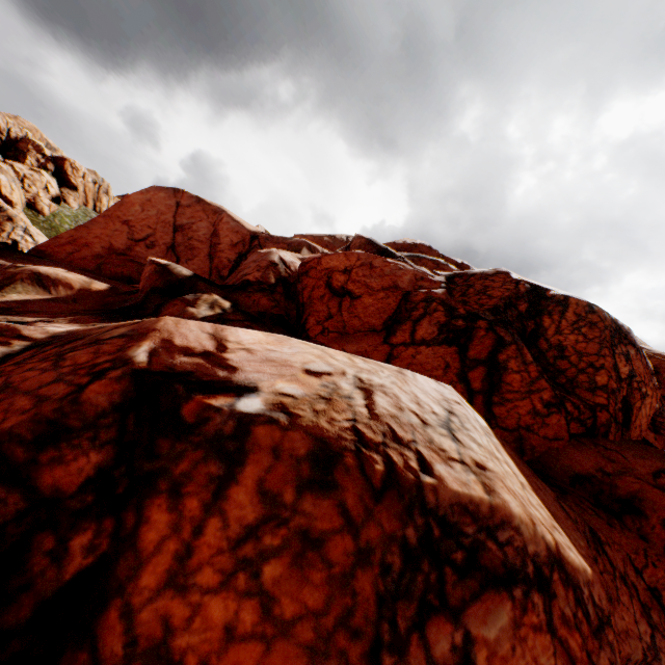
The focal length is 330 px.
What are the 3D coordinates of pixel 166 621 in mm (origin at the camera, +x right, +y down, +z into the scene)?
(-1692, 2954, 3395)

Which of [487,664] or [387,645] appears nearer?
[387,645]

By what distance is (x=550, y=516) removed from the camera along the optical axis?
6188 millimetres

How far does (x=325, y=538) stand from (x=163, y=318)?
4.52 m

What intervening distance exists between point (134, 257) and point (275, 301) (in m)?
16.1

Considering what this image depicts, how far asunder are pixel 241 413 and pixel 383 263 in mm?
12376

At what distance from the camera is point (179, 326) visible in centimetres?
588

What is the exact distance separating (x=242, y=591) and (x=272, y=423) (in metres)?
1.70

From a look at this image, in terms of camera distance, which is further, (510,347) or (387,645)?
(510,347)

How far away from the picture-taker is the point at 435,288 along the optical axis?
1534cm

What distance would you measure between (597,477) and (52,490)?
14.7m

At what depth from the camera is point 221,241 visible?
25.6 metres

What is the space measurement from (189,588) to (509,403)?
39.8ft

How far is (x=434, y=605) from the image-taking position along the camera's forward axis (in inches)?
142

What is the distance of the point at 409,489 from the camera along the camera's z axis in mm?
4070

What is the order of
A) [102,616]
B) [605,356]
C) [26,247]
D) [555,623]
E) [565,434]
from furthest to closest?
[26,247] > [605,356] > [565,434] > [555,623] > [102,616]

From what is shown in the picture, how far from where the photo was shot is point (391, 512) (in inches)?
150

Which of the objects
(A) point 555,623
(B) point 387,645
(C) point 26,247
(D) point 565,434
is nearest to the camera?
(B) point 387,645

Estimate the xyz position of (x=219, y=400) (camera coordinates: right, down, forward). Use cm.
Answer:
(-146, 88, 430)

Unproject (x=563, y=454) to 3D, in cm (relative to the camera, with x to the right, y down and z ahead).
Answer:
(843, 445, 1212)

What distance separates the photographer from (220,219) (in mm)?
26672

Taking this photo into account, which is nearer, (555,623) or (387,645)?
(387,645)

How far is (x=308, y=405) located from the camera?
15.6ft
